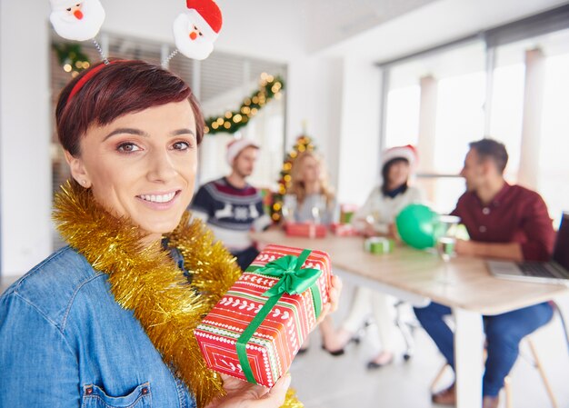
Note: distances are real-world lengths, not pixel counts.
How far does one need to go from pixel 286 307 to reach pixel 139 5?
474 centimetres

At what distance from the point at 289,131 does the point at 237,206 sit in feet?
9.26

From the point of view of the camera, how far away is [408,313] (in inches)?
143

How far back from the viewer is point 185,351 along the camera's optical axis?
748 millimetres

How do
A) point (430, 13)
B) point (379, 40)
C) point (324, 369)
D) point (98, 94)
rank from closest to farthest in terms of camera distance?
point (98, 94) < point (324, 369) < point (430, 13) < point (379, 40)

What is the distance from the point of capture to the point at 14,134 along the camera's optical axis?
3.97m

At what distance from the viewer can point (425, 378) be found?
7.89 ft

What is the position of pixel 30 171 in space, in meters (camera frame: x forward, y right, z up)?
(4.08, -2.63, 0.34)

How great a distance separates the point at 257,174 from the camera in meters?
5.83

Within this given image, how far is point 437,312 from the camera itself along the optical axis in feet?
6.64

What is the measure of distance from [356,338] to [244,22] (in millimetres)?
4105

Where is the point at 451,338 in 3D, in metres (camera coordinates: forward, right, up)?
(1.99, 0.84, -0.68)

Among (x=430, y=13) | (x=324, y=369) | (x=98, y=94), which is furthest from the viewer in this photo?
(x=430, y=13)

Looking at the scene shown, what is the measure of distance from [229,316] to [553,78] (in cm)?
463

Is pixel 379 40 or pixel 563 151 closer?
pixel 563 151

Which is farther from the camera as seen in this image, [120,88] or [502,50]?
[502,50]

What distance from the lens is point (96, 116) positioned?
0.69 metres

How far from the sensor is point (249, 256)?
2.86m

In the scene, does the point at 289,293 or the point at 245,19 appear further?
the point at 245,19

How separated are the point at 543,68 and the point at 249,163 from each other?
132 inches

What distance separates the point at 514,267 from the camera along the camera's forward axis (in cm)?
184

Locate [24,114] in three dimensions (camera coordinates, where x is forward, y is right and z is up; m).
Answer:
(4.01, -2.64, 0.92)

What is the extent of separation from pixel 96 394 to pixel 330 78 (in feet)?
19.0
